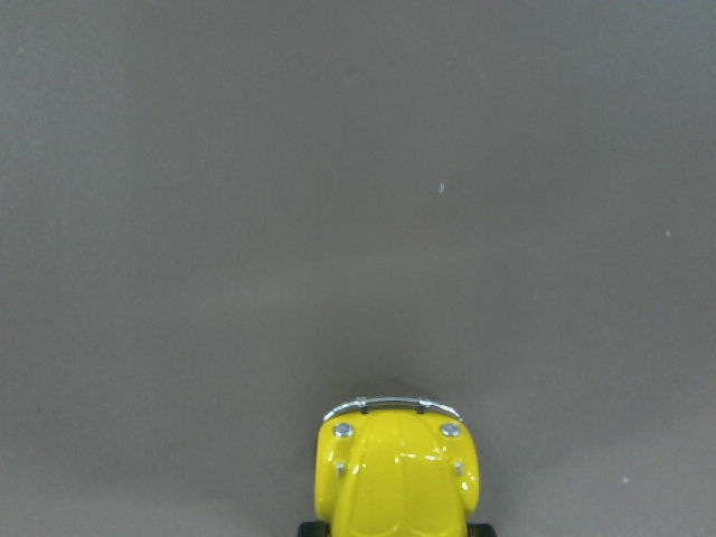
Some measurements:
> Find the depth of the spot at pixel column 176, row 229.
It's 0.177 meters away.
> Give the 3D distance separating the spot at pixel column 176, row 229 and the spot at pixel column 203, row 288.
approx 0.022 meters
> Guess how far the spot at pixel column 203, row 288 is from the lens.
Depth: 0.175 meters.
> I want to know how far the spot at pixel column 527, row 267 is from the spot at pixel column 113, row 81.
Roughly 0.161 meters.
> How much distance separates the camera from the spot at pixel column 641, row 366?
0.186 meters.
> distance from camera to the spot at pixel column 121, row 520?
0.163 meters from the camera.
